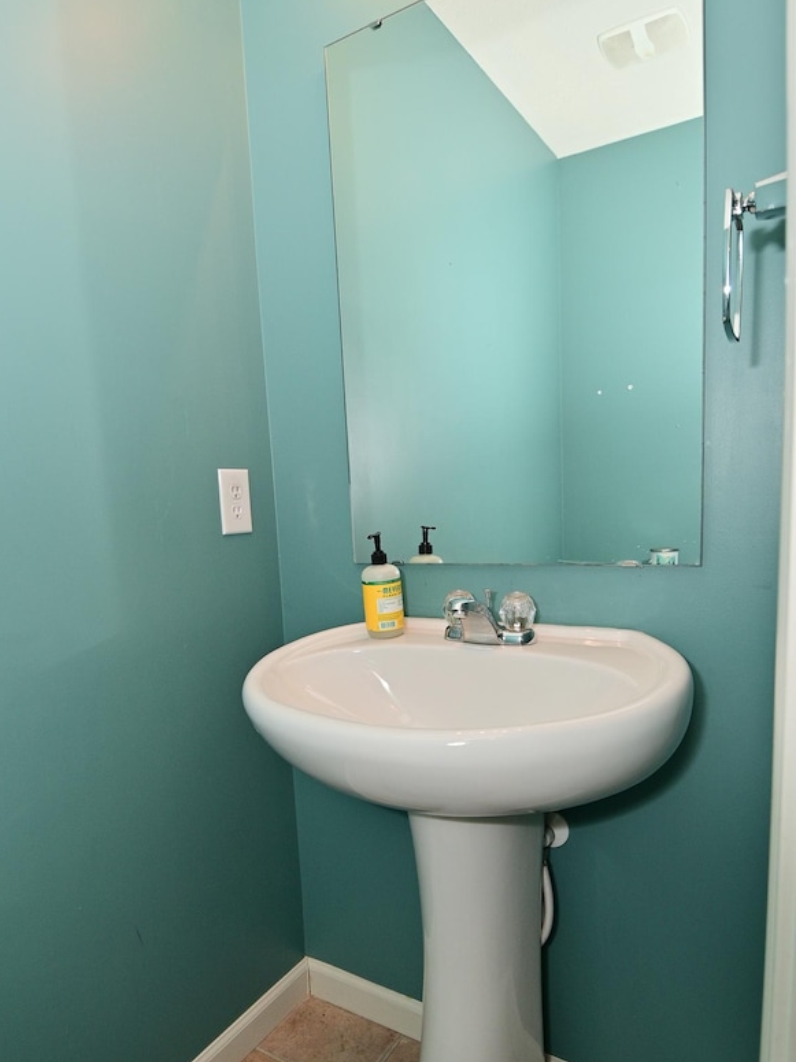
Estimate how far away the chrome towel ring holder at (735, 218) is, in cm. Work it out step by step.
Endpoints: (743, 192), (738, 342)
Physical size ≈ 19.2 cm
Size in pixels = √((743 − 738)² + (342 − 192)²) = 150 px
Focal length ≈ 680 px
Depth = focal length × physical size ÷ size in pixels = 680 × 19.2 ÷ 150 = 87.0 cm
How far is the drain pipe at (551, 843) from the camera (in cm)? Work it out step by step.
Endpoints: (554, 813), (545, 945)
Physical size ≈ 21.9 cm
Size in pixels = √((554 − 545)² + (945 − 813)²) = 132 px
Depth = focal length × physical size ÷ size in pixels = 680 × 21.9 ÷ 132 = 112.8 cm
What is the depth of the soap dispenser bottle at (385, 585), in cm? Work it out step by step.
Endpoints: (377, 532), (385, 638)
Physical size ≈ 18.1 cm
Size in pixels = √((385 − 377)² + (638 − 532)²) = 106 px
Depth = focal length × physical size ÷ size in pixels = 680 × 18.1 ÷ 106 = 116.1 cm
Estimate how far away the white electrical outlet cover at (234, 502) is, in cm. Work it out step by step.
Endpoints: (232, 468), (237, 535)
Physical size ≈ 12.6 cm
Size in pixels = √((237 − 232)² + (535 − 468)²) = 67 px
Depth = focal length × physical size ÷ size in pixels = 680 × 12.6 ÷ 67 = 127.9 cm
